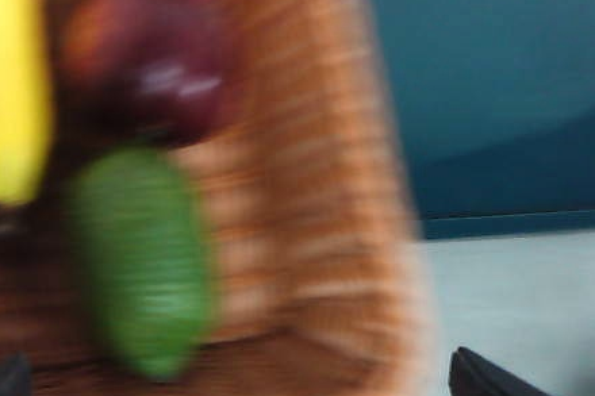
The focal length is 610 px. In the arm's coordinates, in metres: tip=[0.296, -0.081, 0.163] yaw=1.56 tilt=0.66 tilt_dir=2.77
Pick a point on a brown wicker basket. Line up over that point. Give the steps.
Brown wicker basket: at (311, 362)
Spot straight below the gripper: (173, 374)
Gap right in the image ≈ 0.056 m
Gap up in the image ≈ 0.004 m
Image right, in the arm's axes = (cos(yaw), sin(yaw)) = (cos(1.56), sin(1.56)) = (0.011, 1.000)
Image up, in the arm's axes = (-sin(yaw), cos(yaw)) = (-1.000, 0.011)
Move = gap right × image right + gap up × image up = 0.056 × (0.011, 1.000) + 0.004 × (-1.000, 0.011) = (-0.003, 0.056) m
Goal = tip + move = (0.296, -0.081) + (-0.003, 0.056) = (0.293, -0.025) m
Length of the move = √((-0.003)² + 0.056²) = 0.056 m
Already lined up (within 0.02 m)? 0.056 ≥ 0.02, so no
